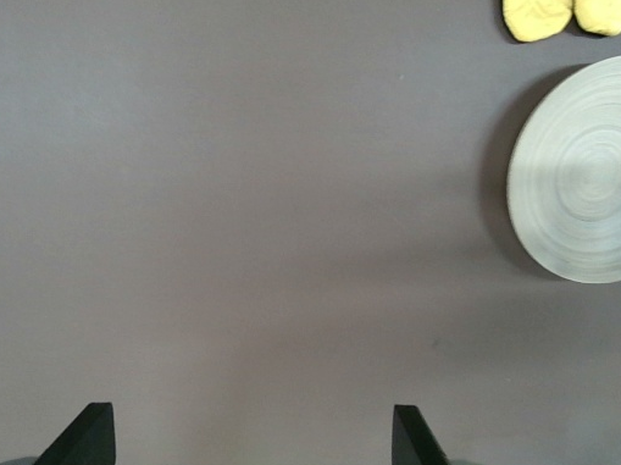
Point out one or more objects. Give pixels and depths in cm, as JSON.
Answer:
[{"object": "plate", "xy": [580, 188], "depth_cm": 67.7}]

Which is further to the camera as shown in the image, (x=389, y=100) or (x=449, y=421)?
(x=449, y=421)

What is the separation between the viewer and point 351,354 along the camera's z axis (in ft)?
2.238

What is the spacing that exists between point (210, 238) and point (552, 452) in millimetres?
655

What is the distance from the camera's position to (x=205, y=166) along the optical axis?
1.952 ft

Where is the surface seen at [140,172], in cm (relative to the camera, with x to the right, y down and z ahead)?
(-21.2, -7.5, 58.3)

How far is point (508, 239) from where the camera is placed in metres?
0.690

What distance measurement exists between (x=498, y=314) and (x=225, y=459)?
460 mm

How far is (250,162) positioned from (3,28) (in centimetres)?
32.1

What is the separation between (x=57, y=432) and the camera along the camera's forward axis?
2.067ft

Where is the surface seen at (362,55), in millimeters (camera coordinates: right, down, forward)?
(65, -221, 605)

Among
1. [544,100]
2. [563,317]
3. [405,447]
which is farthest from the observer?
[563,317]

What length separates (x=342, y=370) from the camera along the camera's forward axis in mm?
684

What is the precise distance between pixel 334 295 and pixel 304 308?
46 millimetres

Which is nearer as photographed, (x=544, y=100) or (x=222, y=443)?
(x=544, y=100)

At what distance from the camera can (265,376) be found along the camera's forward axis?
666 millimetres

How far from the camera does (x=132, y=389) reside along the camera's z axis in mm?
636

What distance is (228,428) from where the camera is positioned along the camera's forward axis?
0.672 meters
